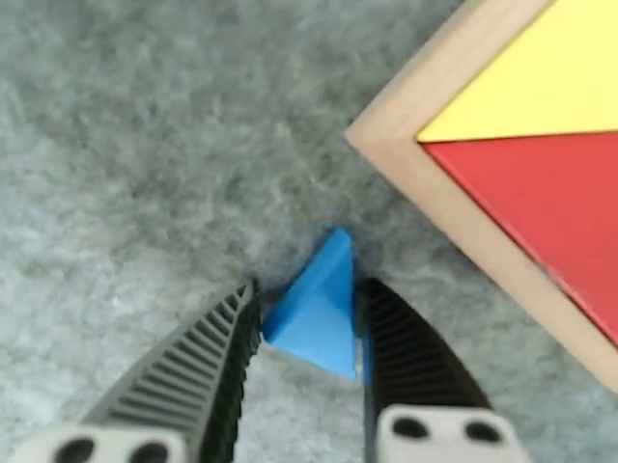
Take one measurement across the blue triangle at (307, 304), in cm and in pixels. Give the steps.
Physical size ≈ 2.0 cm
Edges: (274, 305), (353, 304)
Size in the image = sqrt((353 - 274)^2 + (305 - 304)^2) = 79 px
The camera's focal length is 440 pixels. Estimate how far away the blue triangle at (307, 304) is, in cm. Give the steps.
Depth = focal length * physical size / size in the image = 440 * 2.0 / 79 = 11.1 cm
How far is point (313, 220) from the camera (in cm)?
10.7
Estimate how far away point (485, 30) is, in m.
0.082
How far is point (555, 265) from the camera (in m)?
0.104
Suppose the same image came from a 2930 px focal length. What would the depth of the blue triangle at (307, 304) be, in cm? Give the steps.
Depth = focal length * physical size / size in the image = 2930 * 2.0 / 79 = 74.2 cm
